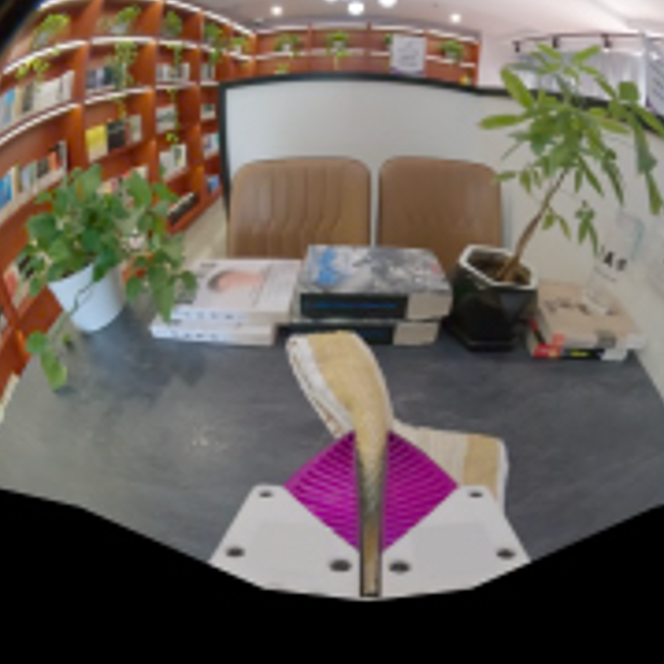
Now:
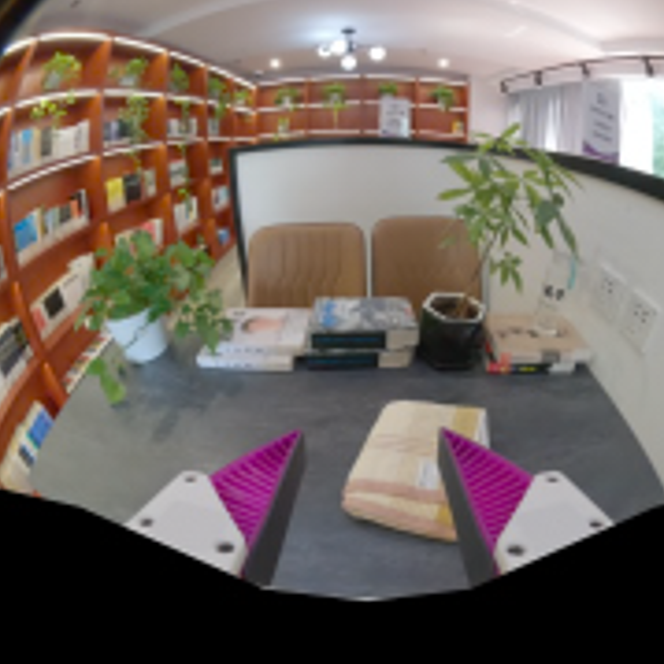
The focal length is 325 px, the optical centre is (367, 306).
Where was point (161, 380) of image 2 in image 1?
[108, 357]
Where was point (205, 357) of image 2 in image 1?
[160, 326]
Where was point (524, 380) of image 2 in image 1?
[575, 368]
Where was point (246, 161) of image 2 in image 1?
[237, 94]
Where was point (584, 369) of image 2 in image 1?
[634, 358]
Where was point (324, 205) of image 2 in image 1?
[322, 145]
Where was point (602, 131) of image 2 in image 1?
[660, 91]
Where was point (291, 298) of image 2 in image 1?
[279, 246]
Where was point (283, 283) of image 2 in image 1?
[270, 229]
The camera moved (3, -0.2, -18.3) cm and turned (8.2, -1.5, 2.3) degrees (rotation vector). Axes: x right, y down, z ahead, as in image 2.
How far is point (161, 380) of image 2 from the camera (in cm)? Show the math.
Same point in image 1: (108, 357)
Lens distortion: too large to triangulate
Depth by eye ≈ 57.3 cm
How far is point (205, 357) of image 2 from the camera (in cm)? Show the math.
Same point in image 1: (160, 326)
Lens distortion: too large to triangulate
Depth by eye ≈ 61.6 cm
